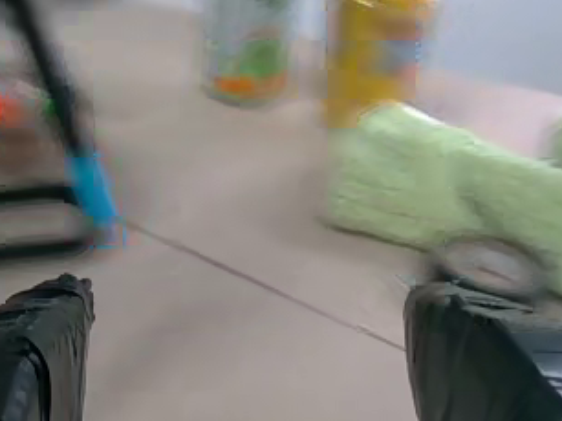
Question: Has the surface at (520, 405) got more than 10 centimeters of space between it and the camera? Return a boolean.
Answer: false

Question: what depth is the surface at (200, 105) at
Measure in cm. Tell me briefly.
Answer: 49.9 centimeters from the camera.

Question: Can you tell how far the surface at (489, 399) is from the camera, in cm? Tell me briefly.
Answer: Depth: 7.6 centimeters.

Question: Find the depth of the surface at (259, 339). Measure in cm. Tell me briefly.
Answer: Maybe 28.6 centimeters.

